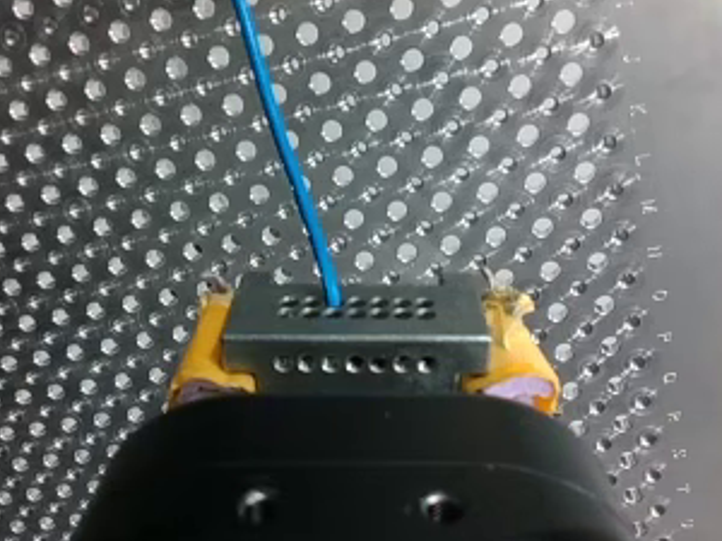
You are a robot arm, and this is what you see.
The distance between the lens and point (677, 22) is 27.8 centimetres.
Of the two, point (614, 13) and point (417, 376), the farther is point (614, 13).
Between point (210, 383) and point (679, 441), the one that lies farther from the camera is point (679, 441).
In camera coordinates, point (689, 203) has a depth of 30.0 centimetres.
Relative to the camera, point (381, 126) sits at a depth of 30.9 centimetres.
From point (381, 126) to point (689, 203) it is 13.1 centimetres.
